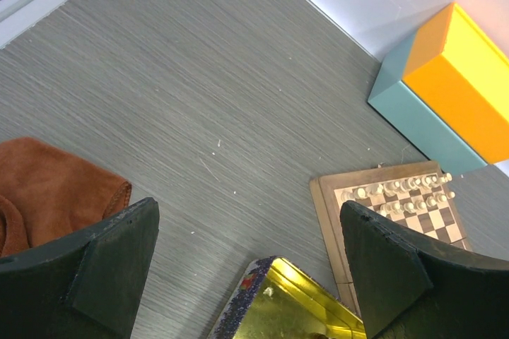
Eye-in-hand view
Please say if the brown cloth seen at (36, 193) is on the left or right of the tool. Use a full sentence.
Relative to the end effector, the brown cloth falls on the left.
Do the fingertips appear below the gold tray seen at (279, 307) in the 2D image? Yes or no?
No.
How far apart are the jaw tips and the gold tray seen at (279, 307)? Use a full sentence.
The straight-line distance between the gripper tips and the gold tray is 251 mm.
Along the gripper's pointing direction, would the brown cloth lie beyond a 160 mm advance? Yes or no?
No
